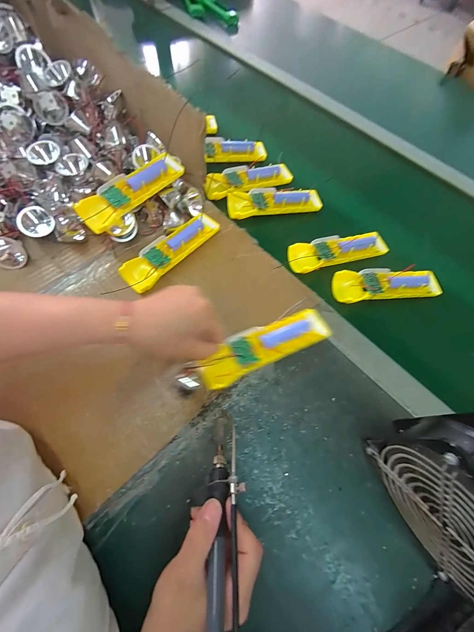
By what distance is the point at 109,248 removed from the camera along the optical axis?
1.302ft

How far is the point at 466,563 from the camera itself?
0.699 feet

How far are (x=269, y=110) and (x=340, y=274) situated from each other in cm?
50.4

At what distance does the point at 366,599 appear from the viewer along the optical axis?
25.8 centimetres

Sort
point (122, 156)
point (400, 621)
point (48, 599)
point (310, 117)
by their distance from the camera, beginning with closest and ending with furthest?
1. point (48, 599)
2. point (400, 621)
3. point (122, 156)
4. point (310, 117)

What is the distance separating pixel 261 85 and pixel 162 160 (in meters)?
0.448

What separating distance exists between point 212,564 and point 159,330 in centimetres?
19.5

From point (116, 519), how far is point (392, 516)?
0.959 ft

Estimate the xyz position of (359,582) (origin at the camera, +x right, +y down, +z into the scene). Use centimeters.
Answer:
(12.1, 26.4, 26.4)

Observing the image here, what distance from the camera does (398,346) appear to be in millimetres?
450

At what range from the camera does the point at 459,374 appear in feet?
1.317

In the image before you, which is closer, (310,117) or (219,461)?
(219,461)

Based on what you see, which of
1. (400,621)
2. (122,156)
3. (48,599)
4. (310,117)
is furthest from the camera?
(310,117)

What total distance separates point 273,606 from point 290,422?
0.553 ft

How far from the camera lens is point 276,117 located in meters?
0.639

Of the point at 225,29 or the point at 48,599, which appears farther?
the point at 225,29

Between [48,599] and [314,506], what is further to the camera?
[314,506]

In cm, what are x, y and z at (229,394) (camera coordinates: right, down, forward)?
(-0.9, 10.0, 33.7)

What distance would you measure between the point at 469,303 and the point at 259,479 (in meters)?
0.396

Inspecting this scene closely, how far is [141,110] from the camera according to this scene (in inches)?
17.03

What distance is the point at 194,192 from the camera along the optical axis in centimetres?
41.4

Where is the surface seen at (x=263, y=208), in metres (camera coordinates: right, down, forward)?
(0.043, -0.177, 0.439)

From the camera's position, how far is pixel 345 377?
0.348m
